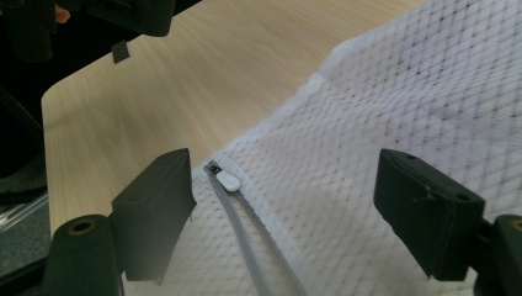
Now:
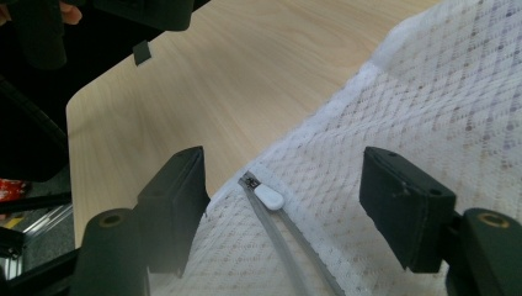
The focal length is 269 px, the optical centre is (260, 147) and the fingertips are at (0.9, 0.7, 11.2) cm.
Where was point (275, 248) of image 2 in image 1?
[234, 231]
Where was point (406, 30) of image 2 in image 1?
[344, 49]
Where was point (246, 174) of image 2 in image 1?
[210, 162]
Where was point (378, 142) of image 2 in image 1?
[315, 137]
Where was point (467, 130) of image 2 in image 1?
[385, 132]
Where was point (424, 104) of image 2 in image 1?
[354, 109]
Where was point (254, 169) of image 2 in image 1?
[217, 158]
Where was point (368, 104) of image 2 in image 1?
[314, 107]
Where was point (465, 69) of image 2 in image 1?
[384, 83]
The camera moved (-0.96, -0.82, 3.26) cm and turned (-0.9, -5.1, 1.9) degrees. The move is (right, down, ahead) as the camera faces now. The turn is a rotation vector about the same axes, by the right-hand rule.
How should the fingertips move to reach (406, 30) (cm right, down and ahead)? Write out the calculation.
In image 1: (344, 49)
Lens distortion: small
With the camera's turn undone = (344, 49) rotated by (0.9, 5.1, -1.9) degrees = (368, 38)
Disparity in x = 368 − 406 = -38 px
Pixels from centre = 368 − 260 = 108 px
Depth = (focal length × move right − pixels from centre × move ahead) ÷ disparity = (269 × (-0.96) − 108 × 3.26) ÷ (-38) = (-258.24 − 352.08) ÷ (-38) = -610.32 ÷ (-38) = 16.1 cm
Right of the camera ≈ 8.9 cm
Down from the camera ≈ -7.1 cm
From the fingertips = (right, down, depth) − fingertips = (8.9, -7.1, 16.1) − (0.9, 0.7, 11.2) = (8.0, -7.8, 4.9) cm
Between the fingers? no
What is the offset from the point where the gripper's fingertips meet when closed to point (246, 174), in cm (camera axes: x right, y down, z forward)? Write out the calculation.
In image 1: (210, 162)
Lens distortion: small
With the camera's turn undone = (210, 162) rotated by (0.9, 5.1, -1.9) degrees = (235, 159)
Disparity in y = 159 − 174 = -15 px
Pixels from centre = 159 − 147 = 12 px
Depth = (focal length × move down − pixels from centre × move ahead) ÷ disparity = (269 × (-0.82) − 12 × 3.26) ÷ (-15) = (-220.58 − 39.12) ÷ (-15) = -259.7 ÷ (-15) = 17.3 cm
Right of the camera = (x − centre x) × depth ÷ focal length = (246 − 260) × 17.3 ÷ 269 = -0.9 cm
Down from the camera = (y − centre y) × depth ÷ focal length = (174 − 147) × 17.3 ÷ 269 = 1.7 cm
From the fingertips = (right, down, depth) − fingertips = (-0.9, 1.7, 17.3) − (0.9, 0.7, 11.2) = (-1.8, 1.0, 6.1) cm
Between the fingers? no
